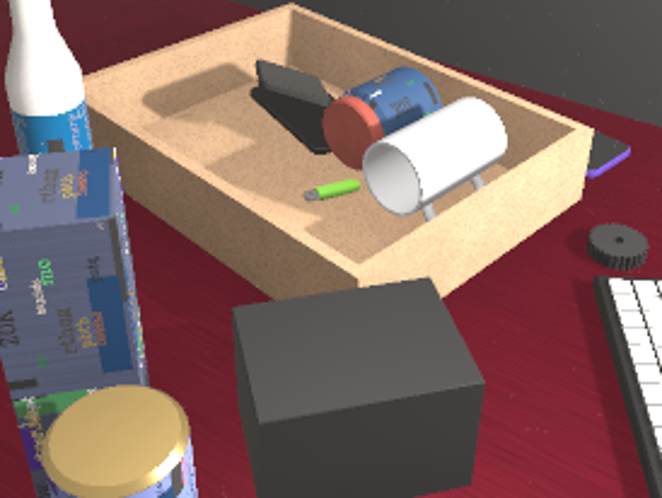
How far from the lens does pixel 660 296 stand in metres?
0.709

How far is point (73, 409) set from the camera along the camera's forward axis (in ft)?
1.597

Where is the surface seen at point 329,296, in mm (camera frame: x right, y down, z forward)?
(-1, 30, 587)

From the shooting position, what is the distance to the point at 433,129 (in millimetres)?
760

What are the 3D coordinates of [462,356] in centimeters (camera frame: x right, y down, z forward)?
(7.9, 6.3, 54.4)

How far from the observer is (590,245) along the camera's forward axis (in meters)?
0.765

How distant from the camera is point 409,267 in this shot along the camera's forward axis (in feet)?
2.197

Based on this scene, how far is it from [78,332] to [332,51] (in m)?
0.575

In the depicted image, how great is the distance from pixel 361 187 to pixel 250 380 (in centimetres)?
35.5

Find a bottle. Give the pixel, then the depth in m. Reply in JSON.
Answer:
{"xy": [42, 68], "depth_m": 0.707}

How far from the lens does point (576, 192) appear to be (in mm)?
826

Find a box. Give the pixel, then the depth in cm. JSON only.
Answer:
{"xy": [353, 400], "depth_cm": 51.7}

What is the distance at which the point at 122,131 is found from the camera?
79.6 centimetres

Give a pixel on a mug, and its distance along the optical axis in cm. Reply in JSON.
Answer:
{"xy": [433, 155], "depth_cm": 74.4}

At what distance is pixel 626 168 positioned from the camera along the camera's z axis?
2.899 feet
